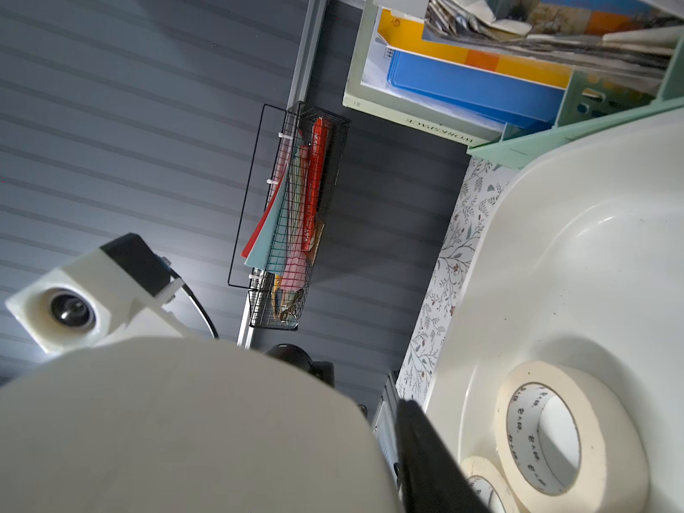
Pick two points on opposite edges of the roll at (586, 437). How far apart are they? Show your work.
Real size ≈ 12.1 cm
Opposite edges: (495, 437), (638, 437)
Size in pixels = 638 − 495 = 143 px
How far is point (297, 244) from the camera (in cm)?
49.9
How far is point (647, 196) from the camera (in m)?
0.244
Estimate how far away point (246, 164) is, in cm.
58.0
